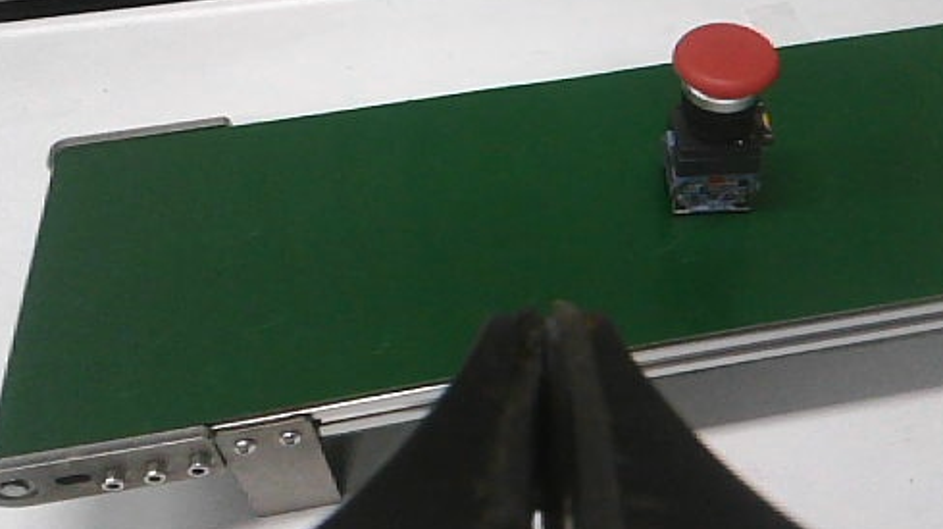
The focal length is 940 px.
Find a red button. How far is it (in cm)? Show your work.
Pixel: (726, 58)
Edges: (674, 61), (778, 61)
Span in the image = 778 - 674 = 104 px
Physical span ≈ 3.6 cm
Depth = focal length * physical span / span in the image = 940 * 3.6 / 104 = 32.5 cm
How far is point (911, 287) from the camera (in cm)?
35.6
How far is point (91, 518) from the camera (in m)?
0.374
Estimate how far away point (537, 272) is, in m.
0.366
